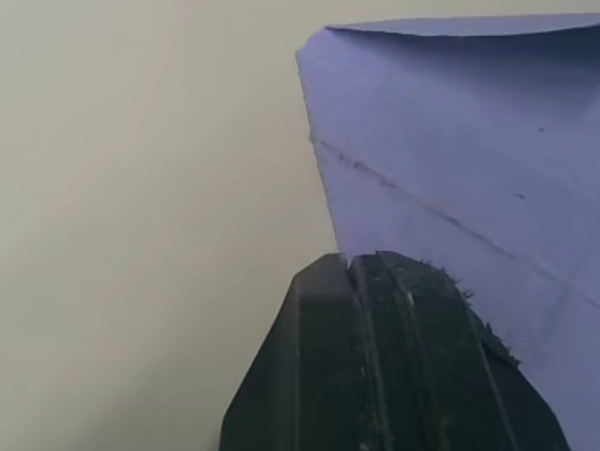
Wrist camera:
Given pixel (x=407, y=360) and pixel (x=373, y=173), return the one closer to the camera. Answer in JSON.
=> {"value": "pixel (x=407, y=360)"}
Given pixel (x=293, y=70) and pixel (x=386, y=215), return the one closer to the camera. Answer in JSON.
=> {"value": "pixel (x=386, y=215)"}
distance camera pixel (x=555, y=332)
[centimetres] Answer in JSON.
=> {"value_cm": 9.4}
